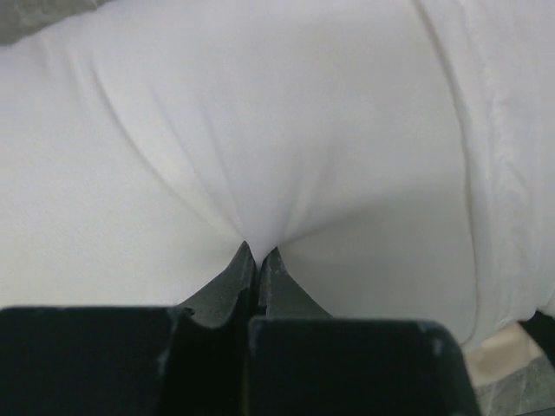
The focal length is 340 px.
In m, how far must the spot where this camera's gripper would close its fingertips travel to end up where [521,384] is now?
0.397

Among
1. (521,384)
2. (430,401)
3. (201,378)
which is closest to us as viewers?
(430,401)

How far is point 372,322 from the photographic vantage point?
3.4 centimetres

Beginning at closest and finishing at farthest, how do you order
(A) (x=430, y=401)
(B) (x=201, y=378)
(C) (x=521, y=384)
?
(A) (x=430, y=401), (B) (x=201, y=378), (C) (x=521, y=384)

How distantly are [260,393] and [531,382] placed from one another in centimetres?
48.0

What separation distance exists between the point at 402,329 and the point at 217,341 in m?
0.026

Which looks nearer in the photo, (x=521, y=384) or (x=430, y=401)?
(x=430, y=401)

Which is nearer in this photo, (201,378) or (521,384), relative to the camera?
(201,378)

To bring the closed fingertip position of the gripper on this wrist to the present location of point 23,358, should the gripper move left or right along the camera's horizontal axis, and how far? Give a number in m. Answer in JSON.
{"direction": "left", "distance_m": 0.018}

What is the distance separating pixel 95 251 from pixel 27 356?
0.145 meters

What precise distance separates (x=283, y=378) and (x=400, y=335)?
12 millimetres

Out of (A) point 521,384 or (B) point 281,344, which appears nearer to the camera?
(B) point 281,344

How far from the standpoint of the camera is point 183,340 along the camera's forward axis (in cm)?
4.0

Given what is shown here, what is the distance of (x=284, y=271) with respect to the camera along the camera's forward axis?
10.8 centimetres

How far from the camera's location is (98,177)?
0.161m

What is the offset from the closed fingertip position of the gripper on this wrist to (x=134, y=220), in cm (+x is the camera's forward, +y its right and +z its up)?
(1.3, -6.2, 1.3)

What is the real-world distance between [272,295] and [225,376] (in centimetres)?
3.1

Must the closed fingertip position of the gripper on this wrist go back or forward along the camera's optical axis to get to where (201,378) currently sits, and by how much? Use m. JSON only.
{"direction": "back", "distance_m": 0.099}

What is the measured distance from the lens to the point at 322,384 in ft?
0.098

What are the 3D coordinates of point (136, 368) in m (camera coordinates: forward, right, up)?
(0.031, -0.013, -0.014)

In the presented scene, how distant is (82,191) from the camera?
0.160 meters

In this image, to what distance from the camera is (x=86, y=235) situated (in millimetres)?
161

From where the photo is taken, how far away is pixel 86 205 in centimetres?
16.1

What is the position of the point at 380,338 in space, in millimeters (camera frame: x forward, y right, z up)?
(32, 10, -12)

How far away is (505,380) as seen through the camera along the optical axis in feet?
1.209

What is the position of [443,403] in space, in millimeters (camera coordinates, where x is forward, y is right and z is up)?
(29, 14, -17)
